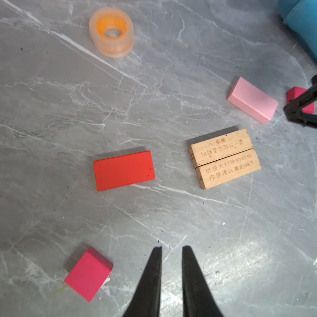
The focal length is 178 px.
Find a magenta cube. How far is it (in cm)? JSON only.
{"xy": [88, 273], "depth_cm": 16.5}
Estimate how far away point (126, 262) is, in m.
0.185
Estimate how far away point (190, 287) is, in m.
0.066
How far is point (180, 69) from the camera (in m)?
0.238
